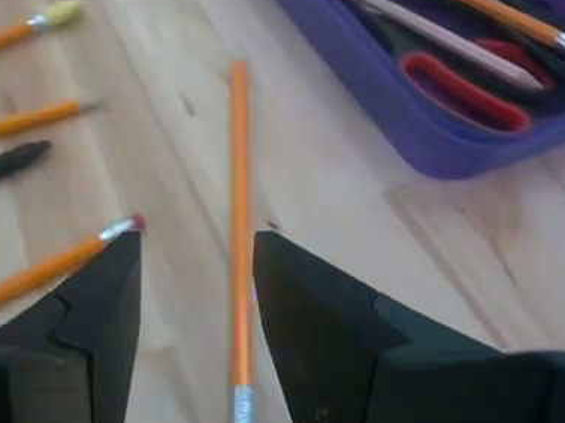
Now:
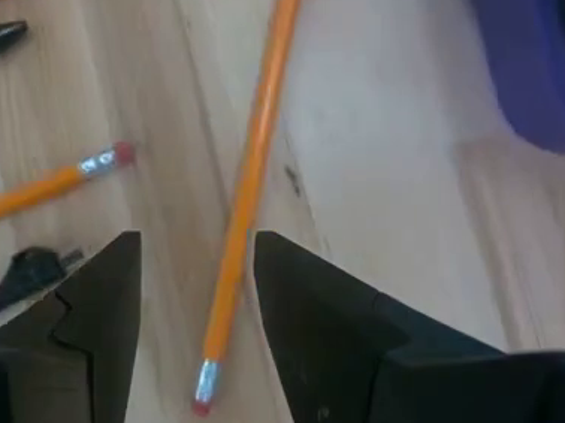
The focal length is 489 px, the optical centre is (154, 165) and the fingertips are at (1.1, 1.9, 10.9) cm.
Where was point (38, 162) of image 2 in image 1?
[61, 244]
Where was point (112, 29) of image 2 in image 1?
[116, 145]
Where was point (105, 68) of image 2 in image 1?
[113, 170]
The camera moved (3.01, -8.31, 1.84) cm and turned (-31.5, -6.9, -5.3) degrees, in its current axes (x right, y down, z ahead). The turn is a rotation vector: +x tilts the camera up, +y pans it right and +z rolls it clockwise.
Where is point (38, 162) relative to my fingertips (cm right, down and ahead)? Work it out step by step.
Match in image 1: (61, 244)
Lens distortion: small
Without the rotation = (61, 244) rotated by (31.5, 6.9, 5.3) degrees = (124, -42)
Parallax in y = -42 - 162 = -204 px
Pixels from centre = -42 - 165 = -207 px
Depth = (focal length * move down - pixels from centre * move ahead) / parallax = (489 * (-8.31) - (-207) * 1.84) / (-204) = (-4063.59 - (-380.88)) / (-204) = -3682.71 / (-204) = 18.1 cm
Right of the camera = (x - centre x) * depth / focal length = (38 - 154) * 18.1 / 489 = -4.3 cm
Down from the camera = (y - centre y) * depth / focal length = (162 - 165) * 18.1 / 489 = -0.1 cm
From the fingertips = (right, down, depth) - fingertips = (-4.3, -0.1, 18.1) - (1.1, 1.9, 10.9) = (-5.4, -2.0, 7.2) cm
Between the fingers? no
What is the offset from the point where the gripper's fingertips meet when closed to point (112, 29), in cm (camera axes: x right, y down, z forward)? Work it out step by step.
Match in image 1: (116, 145)
Lens distortion: small
Without the rotation = (116, 145) rotated by (31.5, 6.9, 5.3) degrees = (192, -164)
Parallax in y = -164 - 29 = -193 px
Pixels from centre = -164 - 165 = -329 px
Depth = (focal length * move down - pixels from centre * move ahead) / parallax = (489 * (-8.31) - (-329) * 1.84) / (-193) = (-4063.59 - (-605.36)) / (-193) = -3458.23 / (-193) = 17.9 cm
Right of the camera = (x - centre x) * depth / focal length = (112 - 154) * 17.9 / 489 = -1.5 cm
Down from the camera = (y - centre y) * depth / focal length = (29 - 165) * 17.9 / 489 = -5.0 cm
From the fingertips = (right, down, depth) - fingertips = (-1.5, -5.0, 17.9) - (1.1, 1.9, 10.9) = (-2.6, -6.9, 7.0) cm
Between the fingers? no
